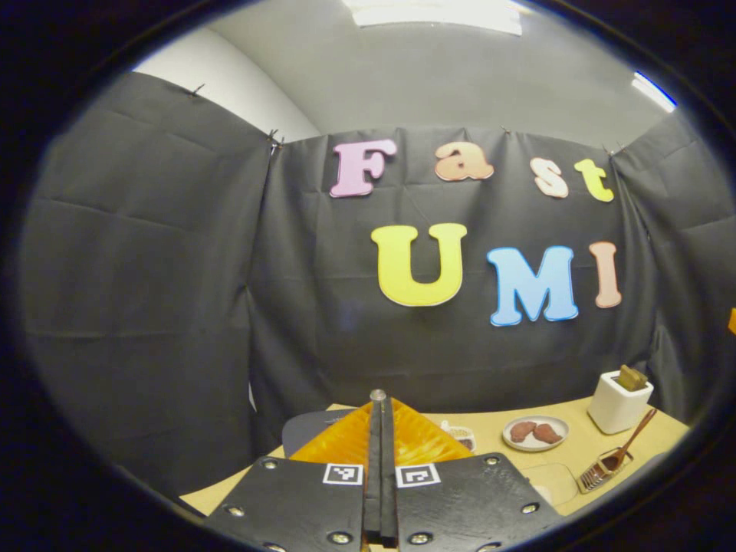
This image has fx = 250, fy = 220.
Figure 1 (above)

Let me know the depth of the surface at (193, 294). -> Maybe 0.698 m.
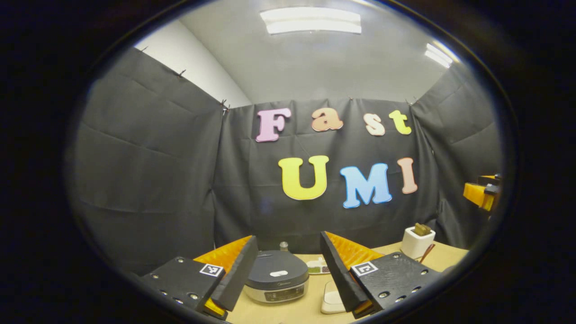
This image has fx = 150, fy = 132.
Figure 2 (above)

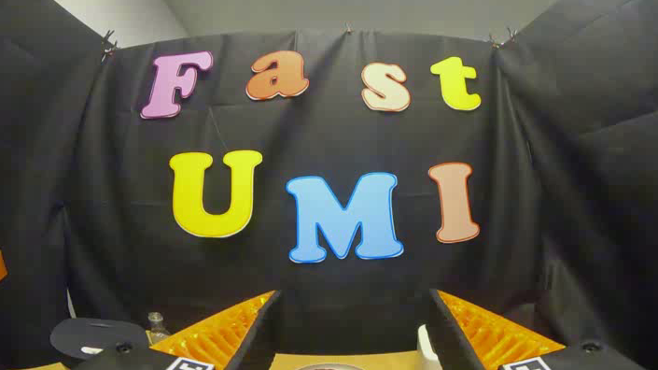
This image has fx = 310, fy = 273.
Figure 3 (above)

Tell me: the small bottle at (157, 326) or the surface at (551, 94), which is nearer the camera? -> The small bottle at (157, 326) is in front.
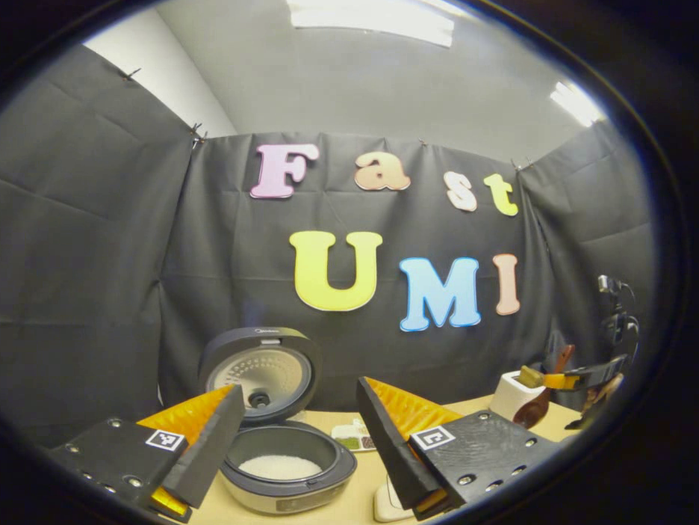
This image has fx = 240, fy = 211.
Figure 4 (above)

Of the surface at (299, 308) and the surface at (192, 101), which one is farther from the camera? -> The surface at (192, 101), by depth.
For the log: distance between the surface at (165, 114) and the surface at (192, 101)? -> About 1.125 m, straight-line.
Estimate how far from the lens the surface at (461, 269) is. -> Roughly 0.901 m.
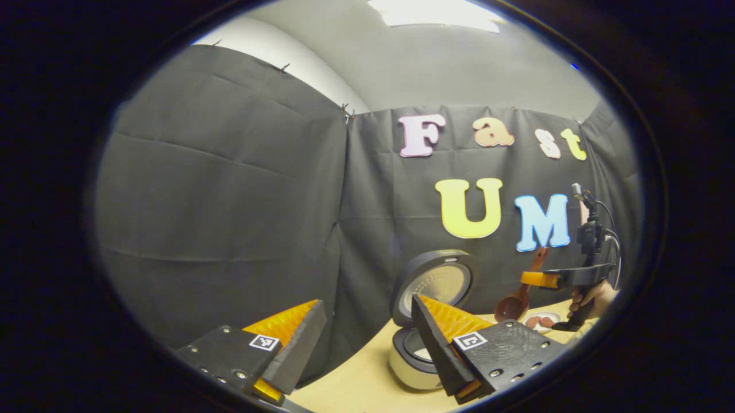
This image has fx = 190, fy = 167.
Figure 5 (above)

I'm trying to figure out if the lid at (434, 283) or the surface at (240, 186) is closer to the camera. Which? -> The nearer one is the lid at (434, 283).
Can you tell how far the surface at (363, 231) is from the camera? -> It's 0.961 m away.
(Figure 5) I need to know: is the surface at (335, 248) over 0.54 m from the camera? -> yes
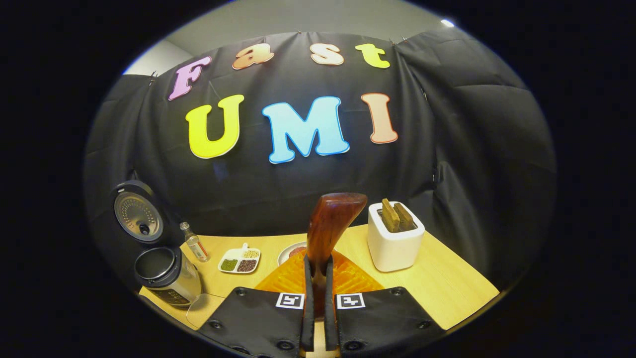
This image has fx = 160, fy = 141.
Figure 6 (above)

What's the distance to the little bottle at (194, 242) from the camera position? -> Looks like 0.421 m.
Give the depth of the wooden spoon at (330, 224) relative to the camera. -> It's roughly 0.093 m from the lens.
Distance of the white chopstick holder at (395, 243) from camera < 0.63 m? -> yes
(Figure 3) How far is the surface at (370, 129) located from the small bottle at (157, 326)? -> Around 0.969 m.
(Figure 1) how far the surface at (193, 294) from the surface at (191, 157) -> Close to 0.602 m.
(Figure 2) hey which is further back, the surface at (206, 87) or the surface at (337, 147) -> Looks like the surface at (206, 87).
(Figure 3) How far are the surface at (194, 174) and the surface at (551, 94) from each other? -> About 1.310 m, straight-line.
